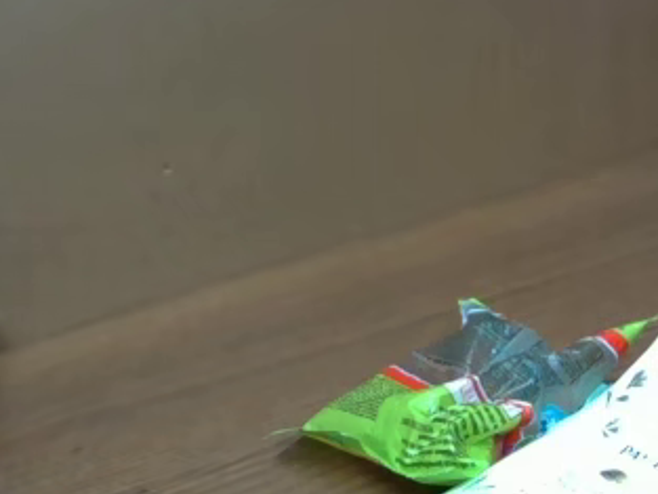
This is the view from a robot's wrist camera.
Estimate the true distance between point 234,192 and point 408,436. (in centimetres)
33.8 centimetres.

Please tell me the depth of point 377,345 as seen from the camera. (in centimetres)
47.9 centimetres.

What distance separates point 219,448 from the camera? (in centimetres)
40.9 centimetres.

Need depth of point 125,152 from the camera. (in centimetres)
57.3 centimetres.

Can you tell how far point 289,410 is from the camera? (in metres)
0.429 metres.

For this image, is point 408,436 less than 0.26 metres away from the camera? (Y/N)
N.

